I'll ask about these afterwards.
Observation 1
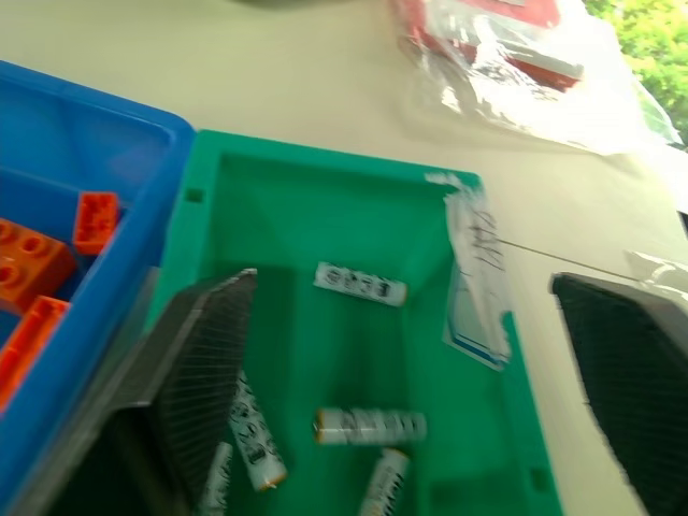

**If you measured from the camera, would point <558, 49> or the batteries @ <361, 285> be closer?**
The batteries @ <361, 285>.

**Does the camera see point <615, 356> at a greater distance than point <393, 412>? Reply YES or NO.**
NO.

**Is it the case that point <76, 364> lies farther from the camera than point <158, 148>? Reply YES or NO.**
NO.

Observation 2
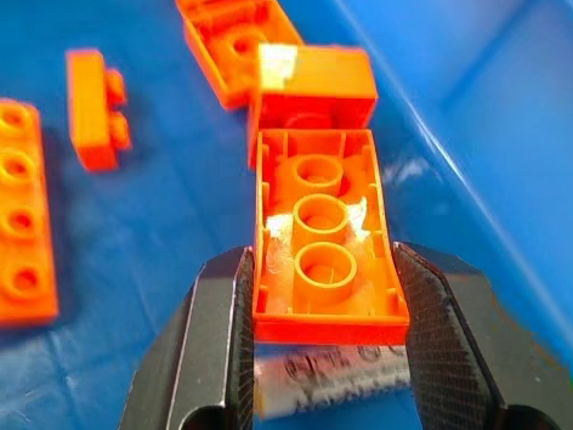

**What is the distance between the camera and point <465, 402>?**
6.5 cm.

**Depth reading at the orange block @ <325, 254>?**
10.0 cm.

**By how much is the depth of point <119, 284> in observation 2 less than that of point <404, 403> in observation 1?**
8.6 cm.

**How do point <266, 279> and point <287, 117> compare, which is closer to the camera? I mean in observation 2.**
Point <266, 279>.

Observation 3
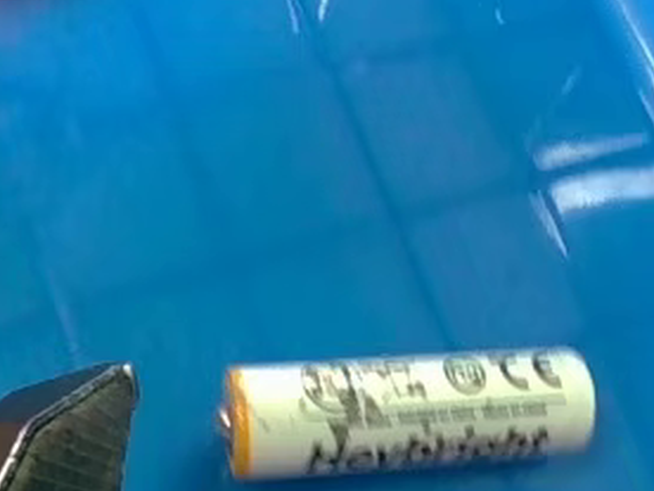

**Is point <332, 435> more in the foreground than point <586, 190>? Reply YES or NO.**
YES.

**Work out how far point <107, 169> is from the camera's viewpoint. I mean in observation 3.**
13.2 cm.

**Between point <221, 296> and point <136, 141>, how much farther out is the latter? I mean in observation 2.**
6.1 cm.

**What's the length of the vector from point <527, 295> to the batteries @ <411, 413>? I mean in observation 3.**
3.5 cm.

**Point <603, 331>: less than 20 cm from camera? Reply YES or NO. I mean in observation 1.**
YES.

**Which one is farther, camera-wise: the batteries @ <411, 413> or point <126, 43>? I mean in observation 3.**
Point <126, 43>.

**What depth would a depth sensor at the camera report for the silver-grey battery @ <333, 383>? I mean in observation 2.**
11.1 cm.

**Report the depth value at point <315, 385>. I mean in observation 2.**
11.0 cm.

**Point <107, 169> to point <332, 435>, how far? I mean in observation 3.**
5.1 cm.

